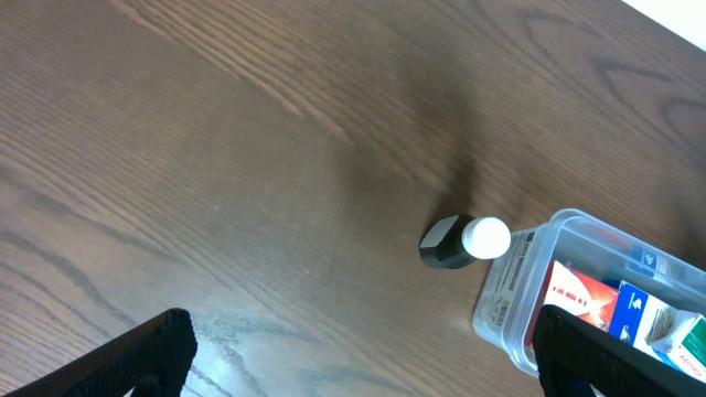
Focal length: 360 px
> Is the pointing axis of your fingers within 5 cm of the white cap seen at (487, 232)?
Nope
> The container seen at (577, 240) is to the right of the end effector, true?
Yep
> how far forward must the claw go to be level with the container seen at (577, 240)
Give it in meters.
The container seen at (577, 240): 0.199 m.
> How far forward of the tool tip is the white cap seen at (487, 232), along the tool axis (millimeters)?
Still 150 mm.
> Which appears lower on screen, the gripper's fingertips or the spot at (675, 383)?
The spot at (675, 383) is lower in the 2D image.
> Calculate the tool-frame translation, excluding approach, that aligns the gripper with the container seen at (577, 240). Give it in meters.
Shift 0.198 m right and 0.102 m down.
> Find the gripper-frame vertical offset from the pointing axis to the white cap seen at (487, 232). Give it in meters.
Go 0.062 m down.
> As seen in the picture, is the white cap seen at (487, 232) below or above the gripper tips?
In the picture, the white cap seen at (487, 232) is above the gripper tips.
